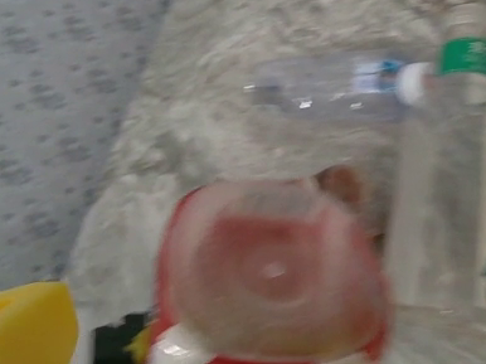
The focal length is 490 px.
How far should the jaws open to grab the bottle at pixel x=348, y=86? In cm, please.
about 6.1 cm
